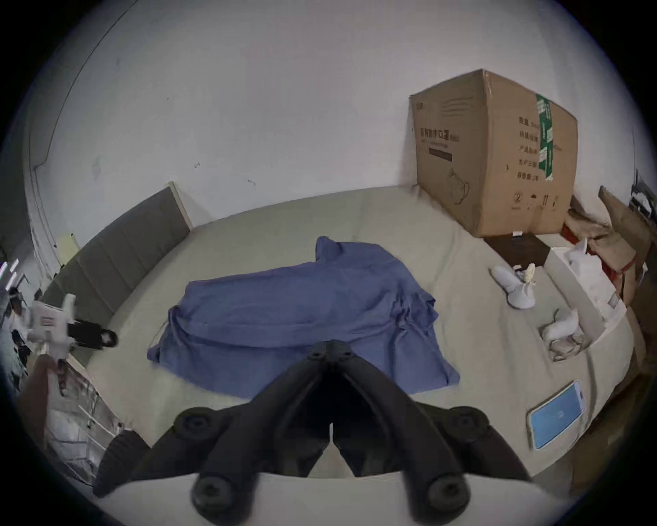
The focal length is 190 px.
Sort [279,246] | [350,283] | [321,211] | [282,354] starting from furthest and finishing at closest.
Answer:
[321,211]
[279,246]
[350,283]
[282,354]

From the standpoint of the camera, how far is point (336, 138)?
85.8 cm

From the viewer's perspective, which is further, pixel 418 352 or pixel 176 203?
pixel 176 203

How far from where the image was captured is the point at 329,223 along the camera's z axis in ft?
2.300

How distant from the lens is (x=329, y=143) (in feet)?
2.879

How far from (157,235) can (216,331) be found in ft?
3.147

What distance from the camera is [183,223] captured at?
3.584 ft

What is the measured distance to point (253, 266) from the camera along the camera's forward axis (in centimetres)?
56.7

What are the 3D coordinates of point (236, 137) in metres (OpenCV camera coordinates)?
(-0.508, -0.692, 0.850)

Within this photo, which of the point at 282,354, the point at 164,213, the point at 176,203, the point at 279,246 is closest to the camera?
the point at 282,354

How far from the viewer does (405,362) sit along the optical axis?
0.261 metres

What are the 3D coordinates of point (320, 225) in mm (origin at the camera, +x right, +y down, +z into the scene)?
(-29, -140, 705)

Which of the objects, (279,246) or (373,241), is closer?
(373,241)

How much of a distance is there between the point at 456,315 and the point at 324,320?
0.833 feet

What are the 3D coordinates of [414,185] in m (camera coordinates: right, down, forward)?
(0.464, -0.418, 0.930)

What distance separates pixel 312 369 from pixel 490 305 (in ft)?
1.301

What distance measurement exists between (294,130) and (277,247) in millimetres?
656

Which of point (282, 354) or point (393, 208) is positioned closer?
point (282, 354)

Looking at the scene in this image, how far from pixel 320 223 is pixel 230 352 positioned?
0.538 m

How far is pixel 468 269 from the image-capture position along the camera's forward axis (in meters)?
0.384

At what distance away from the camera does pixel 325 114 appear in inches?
30.94

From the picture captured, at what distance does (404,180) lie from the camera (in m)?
0.965

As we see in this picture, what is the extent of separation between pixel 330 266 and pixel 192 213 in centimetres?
122.5
